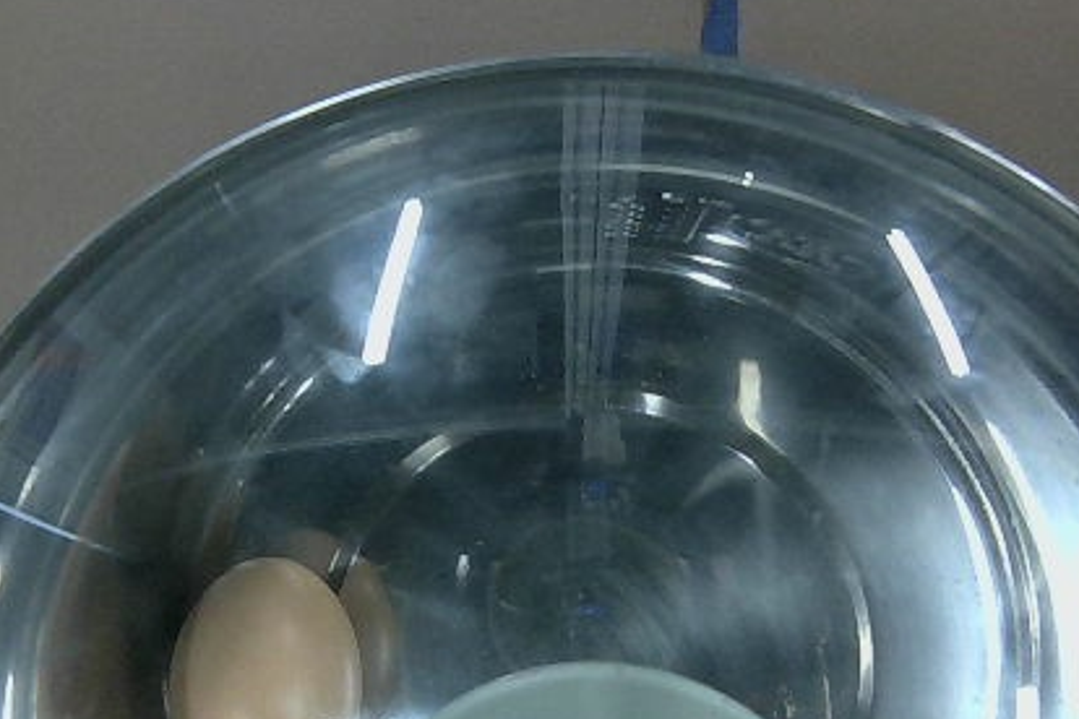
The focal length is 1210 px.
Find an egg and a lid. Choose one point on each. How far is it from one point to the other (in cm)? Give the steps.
Egg: pixel (267, 662), depth: about 26.0 cm
Lid: pixel (1012, 509), depth: about 25.7 cm
Offset in the image plane: about 16.2 cm
Depth offset = 26.0 - 25.7 = 0.3 cm
Straight-line distance = sqrt(offset in the image plane^2 + depth offset^2) = sqrt(16.2^2 + 0.3^2) = 16.2 cm
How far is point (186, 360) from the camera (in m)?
0.23
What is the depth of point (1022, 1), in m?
0.31
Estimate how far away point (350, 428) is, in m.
0.28
